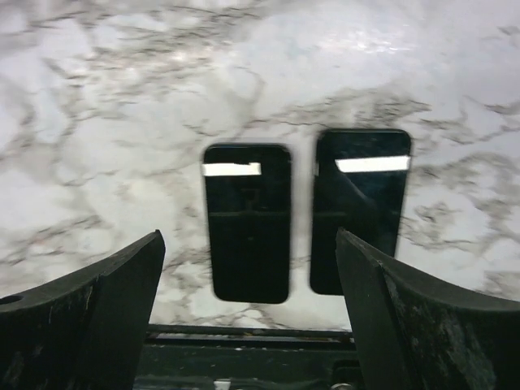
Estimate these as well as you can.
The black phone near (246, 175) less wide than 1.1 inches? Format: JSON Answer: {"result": false}
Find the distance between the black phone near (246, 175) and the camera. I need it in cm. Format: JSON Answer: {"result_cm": 25.3}
